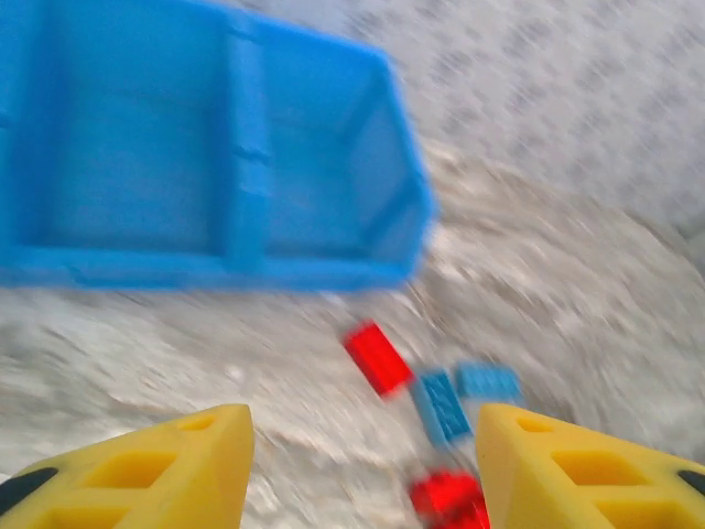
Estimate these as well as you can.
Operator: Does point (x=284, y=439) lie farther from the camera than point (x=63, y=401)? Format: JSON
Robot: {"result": true}
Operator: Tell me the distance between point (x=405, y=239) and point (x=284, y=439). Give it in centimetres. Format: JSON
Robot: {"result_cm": 19.3}
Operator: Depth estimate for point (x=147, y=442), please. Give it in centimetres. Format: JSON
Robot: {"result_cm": 7.1}
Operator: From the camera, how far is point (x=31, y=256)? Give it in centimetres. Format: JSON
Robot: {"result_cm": 27.1}
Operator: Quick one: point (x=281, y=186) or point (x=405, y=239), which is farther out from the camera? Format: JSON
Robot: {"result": "point (x=281, y=186)"}
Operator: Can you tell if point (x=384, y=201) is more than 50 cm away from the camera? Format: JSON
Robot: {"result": false}
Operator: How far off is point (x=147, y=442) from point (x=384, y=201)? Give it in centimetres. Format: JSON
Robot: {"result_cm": 36.7}
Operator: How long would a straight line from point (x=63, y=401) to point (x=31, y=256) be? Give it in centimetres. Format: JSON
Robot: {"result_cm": 10.0}
